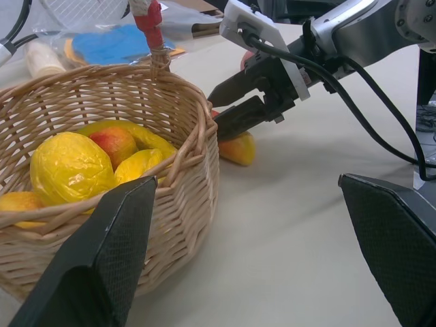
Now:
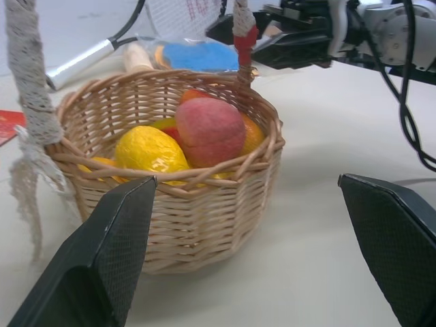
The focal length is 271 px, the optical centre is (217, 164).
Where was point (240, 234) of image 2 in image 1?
[195, 234]
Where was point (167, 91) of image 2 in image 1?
[79, 94]
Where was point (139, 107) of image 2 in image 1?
[52, 120]
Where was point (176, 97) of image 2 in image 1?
[93, 98]
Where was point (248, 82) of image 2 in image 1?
[166, 65]
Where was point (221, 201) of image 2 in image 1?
[160, 212]
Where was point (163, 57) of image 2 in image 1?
[74, 51]
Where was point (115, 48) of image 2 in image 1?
[12, 52]
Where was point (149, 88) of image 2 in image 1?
[56, 95]
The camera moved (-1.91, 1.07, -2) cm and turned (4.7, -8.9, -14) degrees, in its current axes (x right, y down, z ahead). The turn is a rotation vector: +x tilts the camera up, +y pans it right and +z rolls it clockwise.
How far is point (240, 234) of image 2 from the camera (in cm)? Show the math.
Match in image 1: (195, 234)
Lens distortion: small
Corrected for the turn = (195, 234) rotated by (-4.7, 8.9, 14) degrees = (217, 255)
Shift in x = 217 - 240 = -23 px
Pixels from centre = 217 - 217 = 0 px
Depth = (focal length · move right - pixels from centre · move ahead) / shift = (271 · (-1.91) - 0 · (-2)) / (-23) = (-517.61 - 0) / (-23) = -517.61 / (-23) = 22.5 cm
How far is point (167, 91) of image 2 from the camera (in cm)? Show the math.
Match in image 1: (79, 94)
Lens distortion: small
Corrected for the turn = (79, 94) rotated by (-4.7, 8.9, 14) degrees = (147, 97)
Shift in x = 147 - 167 = -20 px
Pixels from centre = 147 - 217 = -70 px
Depth = (focal length · move right - pixels from centre · move ahead) / shift = (271 · (-1.91) - (-70) · (-2)) / (-20) = (-517.61 - 140) / (-20) = -657.61 / (-20) = 32.9 cm
